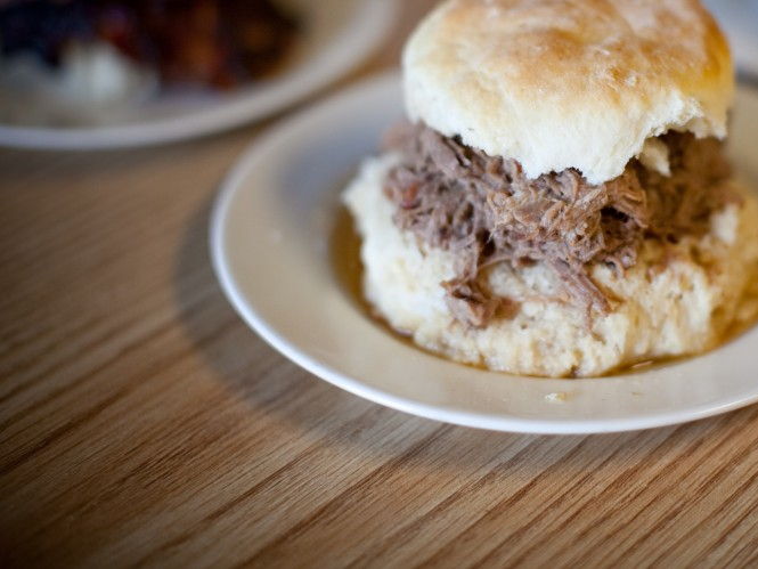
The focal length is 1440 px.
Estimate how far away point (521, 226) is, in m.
0.333
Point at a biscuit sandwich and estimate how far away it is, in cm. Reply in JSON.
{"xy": [564, 179], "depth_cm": 33.1}
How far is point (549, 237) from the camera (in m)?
0.333
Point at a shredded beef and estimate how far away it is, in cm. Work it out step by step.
Pixel: (546, 211)
Endpoints: (397, 216), (731, 196)
Size in the image = √((731 - 397)² + (216 - 196)²) = 335 px
Actual size ≈ 7.9 cm
Distance = focal length · actual size / size in the image = 1440 · 7.9 / 335 = 34.0 cm
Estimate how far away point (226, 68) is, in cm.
44.5
